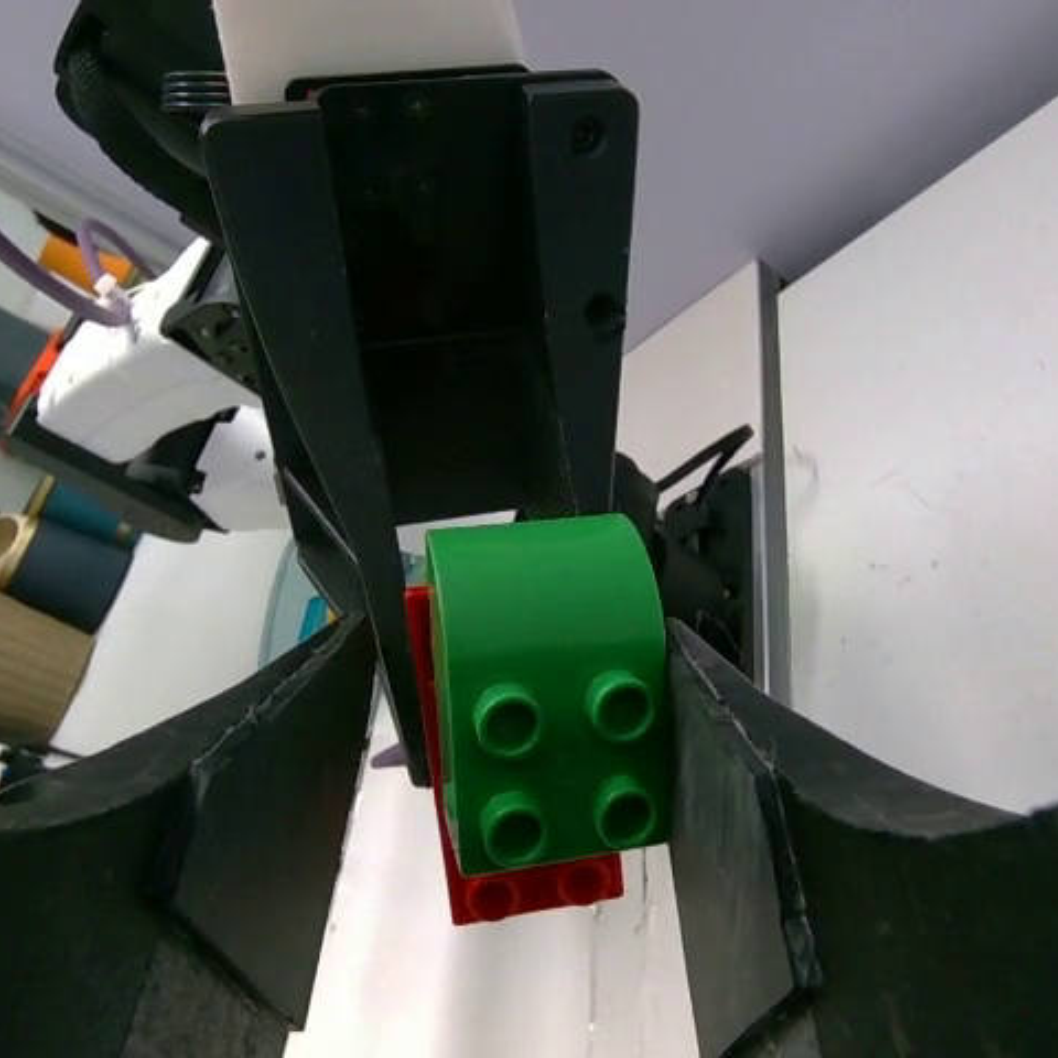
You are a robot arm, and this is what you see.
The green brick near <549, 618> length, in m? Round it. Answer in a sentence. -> Physically, the green brick near <549, 618> is about 0.05 meters in length.
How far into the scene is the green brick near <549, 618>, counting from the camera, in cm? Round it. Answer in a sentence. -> The green brick near <549, 618> appears at a camera distance of 12 centimeters.
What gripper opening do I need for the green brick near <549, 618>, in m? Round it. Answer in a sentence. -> The green brick near <549, 618> measures 0.03 meters across.
